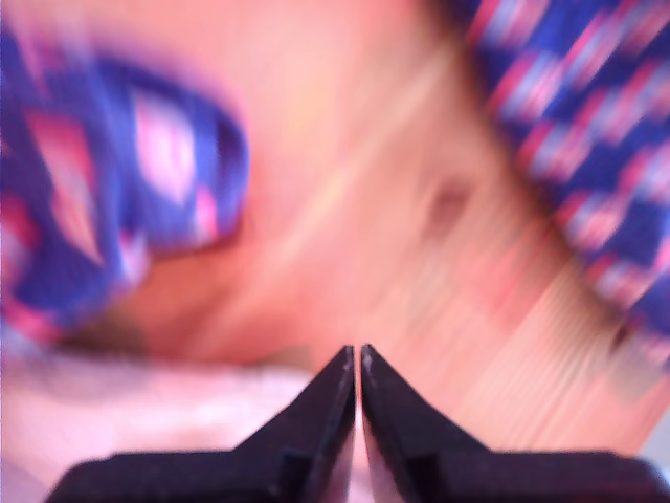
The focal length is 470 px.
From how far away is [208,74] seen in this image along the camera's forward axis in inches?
5.95

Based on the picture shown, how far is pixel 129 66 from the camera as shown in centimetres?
11.6

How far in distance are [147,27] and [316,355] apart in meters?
0.118

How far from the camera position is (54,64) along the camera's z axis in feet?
0.349

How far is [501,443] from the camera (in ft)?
0.624

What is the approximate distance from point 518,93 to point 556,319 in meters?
0.091

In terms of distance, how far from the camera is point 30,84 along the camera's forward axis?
10.3 centimetres

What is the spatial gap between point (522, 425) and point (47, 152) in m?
0.187

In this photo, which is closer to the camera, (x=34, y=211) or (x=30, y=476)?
(x=34, y=211)

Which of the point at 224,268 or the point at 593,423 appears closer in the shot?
the point at 224,268

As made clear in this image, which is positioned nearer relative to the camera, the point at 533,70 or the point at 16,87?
the point at 16,87

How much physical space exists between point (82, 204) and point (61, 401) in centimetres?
6.8

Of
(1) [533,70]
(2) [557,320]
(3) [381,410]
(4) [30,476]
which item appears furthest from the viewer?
(2) [557,320]

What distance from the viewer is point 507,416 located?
0.190 m

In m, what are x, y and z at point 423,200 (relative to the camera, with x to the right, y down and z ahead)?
(0.030, -0.021, 0.174)

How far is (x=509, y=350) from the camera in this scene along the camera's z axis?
18.9 centimetres

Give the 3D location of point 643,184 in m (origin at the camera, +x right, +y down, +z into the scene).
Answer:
(0.101, -0.024, 0.160)

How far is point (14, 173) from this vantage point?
10.6 centimetres

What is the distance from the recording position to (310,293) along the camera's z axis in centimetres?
16.5

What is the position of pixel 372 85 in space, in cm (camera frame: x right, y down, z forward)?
(1.0, -6.0, 16.6)

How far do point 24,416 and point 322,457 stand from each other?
0.108 meters

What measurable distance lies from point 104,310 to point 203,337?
0.031 metres

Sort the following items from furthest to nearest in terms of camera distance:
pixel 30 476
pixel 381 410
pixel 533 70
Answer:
pixel 533 70 → pixel 30 476 → pixel 381 410
